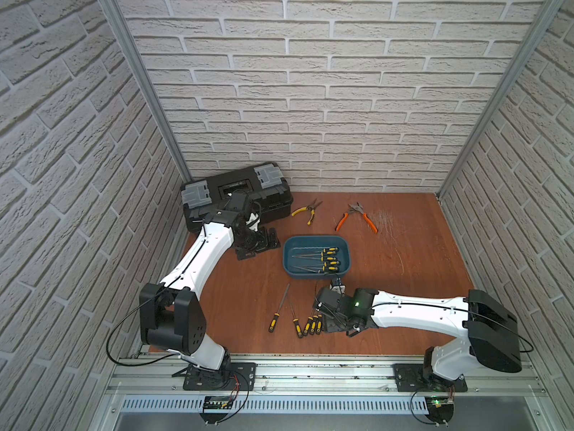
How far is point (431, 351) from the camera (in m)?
0.675
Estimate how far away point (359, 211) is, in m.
1.154
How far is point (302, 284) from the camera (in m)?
0.941
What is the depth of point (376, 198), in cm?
122.2
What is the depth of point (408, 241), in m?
1.072
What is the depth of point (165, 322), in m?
0.460
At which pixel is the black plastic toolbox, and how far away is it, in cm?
(202, 198), 96.1 cm
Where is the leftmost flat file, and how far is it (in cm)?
(272, 325), 84.0 cm
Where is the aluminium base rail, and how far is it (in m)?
(297, 386), 0.746 m
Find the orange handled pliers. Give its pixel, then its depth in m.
(353, 209), 1.163 m
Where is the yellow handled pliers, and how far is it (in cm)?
(312, 206), 117.3 cm
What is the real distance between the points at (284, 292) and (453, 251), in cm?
68.7
